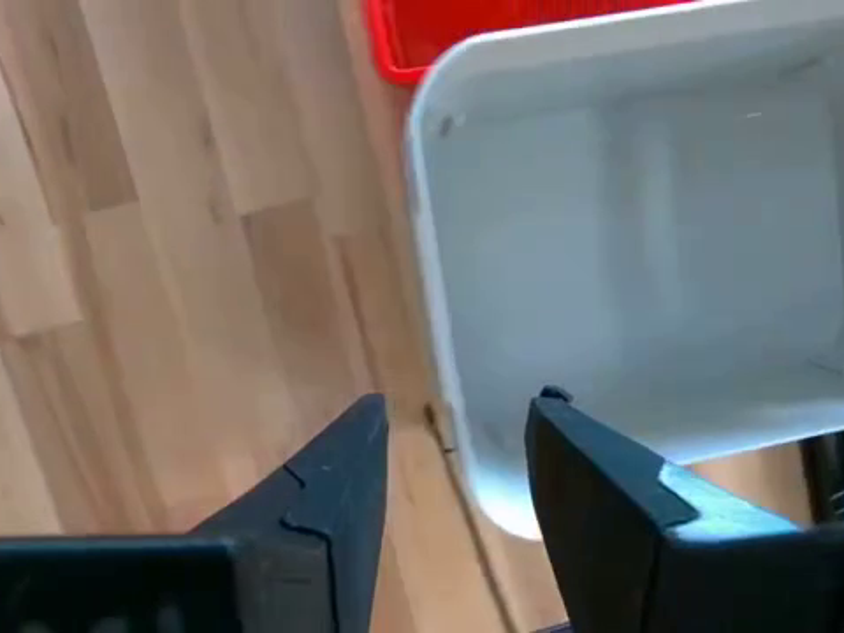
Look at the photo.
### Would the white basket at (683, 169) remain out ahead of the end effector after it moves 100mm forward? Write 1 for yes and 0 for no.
1

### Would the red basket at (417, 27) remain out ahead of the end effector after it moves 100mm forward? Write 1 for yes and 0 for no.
1

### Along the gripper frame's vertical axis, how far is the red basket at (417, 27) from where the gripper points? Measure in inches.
3.6in up

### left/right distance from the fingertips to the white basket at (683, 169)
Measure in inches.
4.7in right

